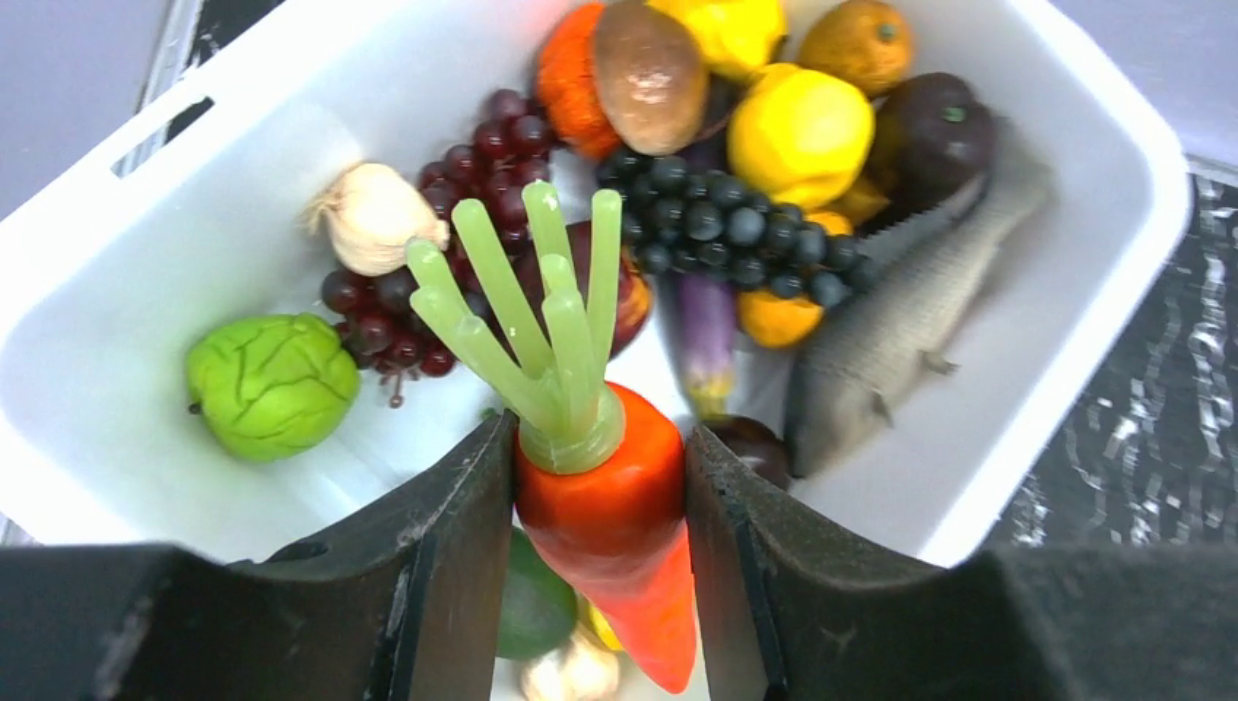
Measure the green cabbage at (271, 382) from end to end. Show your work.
Actual size ≈ 6.3 cm
Endpoints: (250, 317), (295, 453)
Apparent size = √((295 - 250)² + (453 - 317)²) = 143 px
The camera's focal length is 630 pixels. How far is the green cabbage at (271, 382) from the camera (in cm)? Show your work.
Depth = focal length · actual size / apparent size = 630 · 6.3 / 143 = 27.8 cm
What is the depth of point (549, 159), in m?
0.356
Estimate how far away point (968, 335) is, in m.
0.333
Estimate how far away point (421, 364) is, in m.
0.322
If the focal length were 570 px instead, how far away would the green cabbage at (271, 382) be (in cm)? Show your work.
Depth = focal length · actual size / apparent size = 570 · 6.3 / 143 = 25.1 cm
